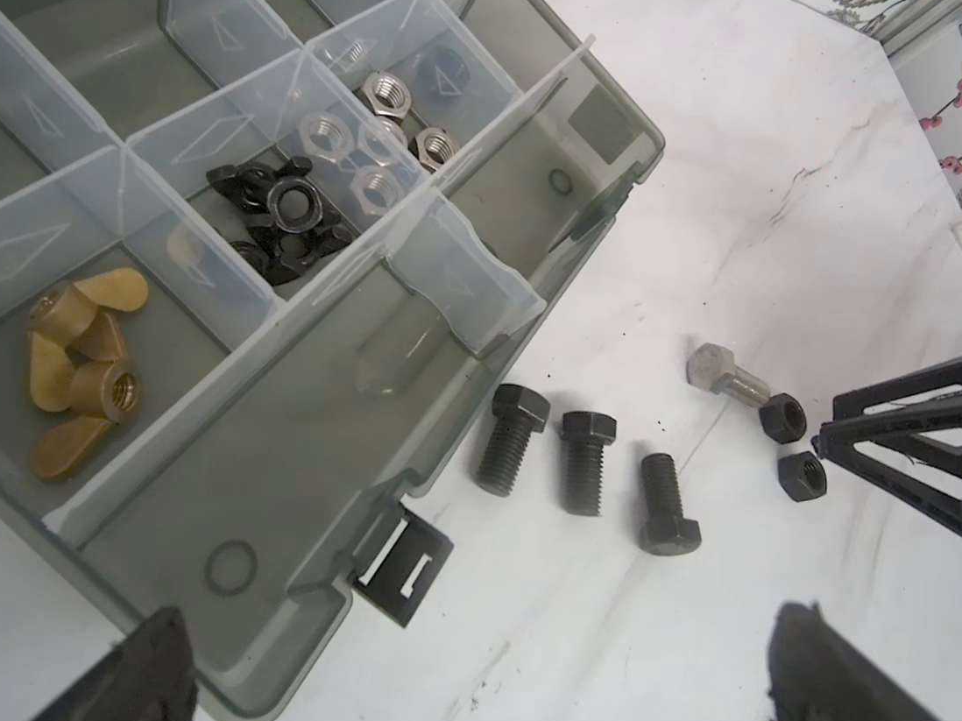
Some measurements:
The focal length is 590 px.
<question>Q: lateral offset of the black hex nut seen at (799, 468) from the end effector's fingertips.</question>
<answer>right by 17.9 cm</answer>
<question>Is 20 cm more than the distance from the fingertips to the silver bolt seen at (711, 370)? Reply YES or NO.</question>
<answer>NO</answer>
<question>The black hex nut seen at (799, 468) — how far ahead of the fingertips along the approach axis?</question>
<answer>about 19.2 cm</answer>
